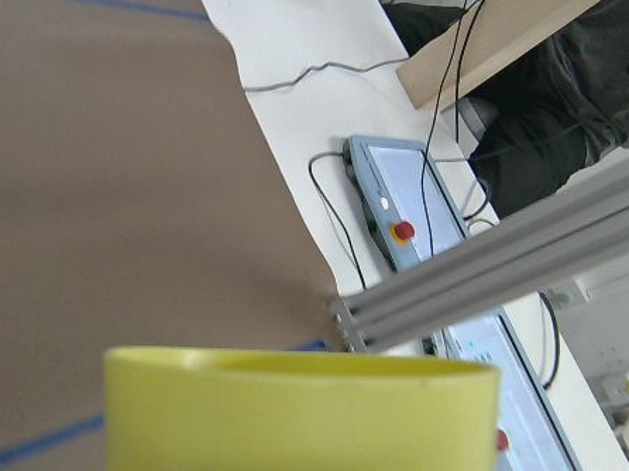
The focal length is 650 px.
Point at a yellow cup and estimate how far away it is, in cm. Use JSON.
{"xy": [254, 457], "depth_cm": 11.1}
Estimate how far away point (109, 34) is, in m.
0.641
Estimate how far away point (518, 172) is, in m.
1.375
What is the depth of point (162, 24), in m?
0.701
